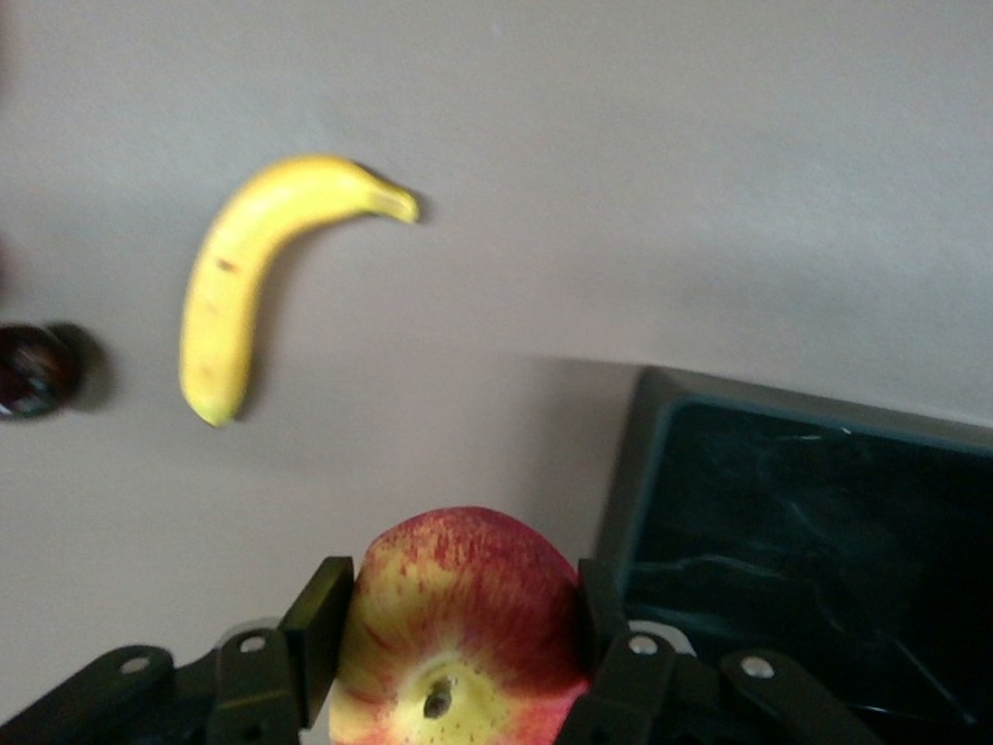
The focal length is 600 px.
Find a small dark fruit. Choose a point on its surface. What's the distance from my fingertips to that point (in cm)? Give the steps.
Where the fingertips would meet: at (463, 606), depth ≈ 16.4 cm
Small dark fruit: at (31, 371), depth ≈ 34.8 cm
Ahead = object depth − fingertip depth = 34.8 − 16.4 = 18.4 cm
Right of the fingertips ≈ -26.4 cm
Down from the fingertips ≈ -6.7 cm
Total distance = √(ahead² + right² + down²) = √(18.4² + (-26.4)² + (-6.7)²) = 32.9 cm
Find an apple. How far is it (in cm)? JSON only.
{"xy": [455, 629], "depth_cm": 13.3}
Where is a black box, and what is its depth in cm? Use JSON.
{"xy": [728, 466], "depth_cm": 39.2}
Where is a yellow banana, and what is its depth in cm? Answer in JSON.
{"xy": [250, 280], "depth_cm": 34.4}
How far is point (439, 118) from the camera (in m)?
0.348
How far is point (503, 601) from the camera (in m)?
0.137
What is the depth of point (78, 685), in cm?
10.0
